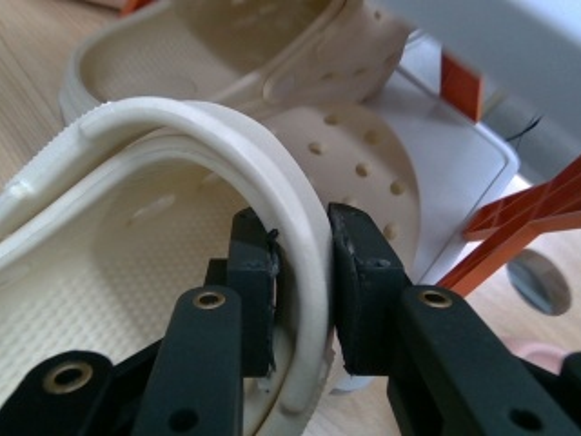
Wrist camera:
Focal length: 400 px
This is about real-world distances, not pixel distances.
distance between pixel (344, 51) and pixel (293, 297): 18 cm
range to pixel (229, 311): 7 cm
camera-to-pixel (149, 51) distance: 21 cm
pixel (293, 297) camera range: 8 cm
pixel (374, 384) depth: 21 cm
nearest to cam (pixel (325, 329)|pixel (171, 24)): pixel (325, 329)
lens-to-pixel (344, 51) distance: 23 cm
